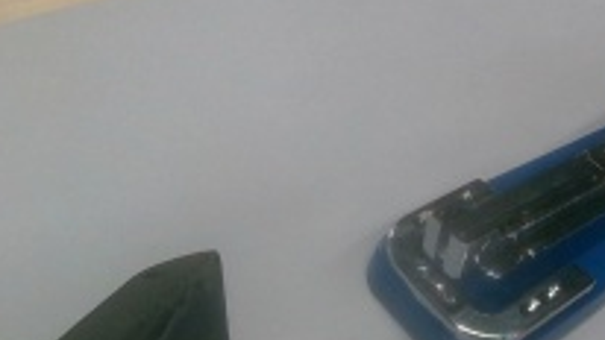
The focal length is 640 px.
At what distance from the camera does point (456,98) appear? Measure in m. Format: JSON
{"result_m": 0.263}

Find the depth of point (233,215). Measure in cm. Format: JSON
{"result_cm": 21.7}

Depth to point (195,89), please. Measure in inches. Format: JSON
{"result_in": 10.4}

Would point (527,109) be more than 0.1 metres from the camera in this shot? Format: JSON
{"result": true}

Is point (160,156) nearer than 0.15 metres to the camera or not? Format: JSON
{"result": false}

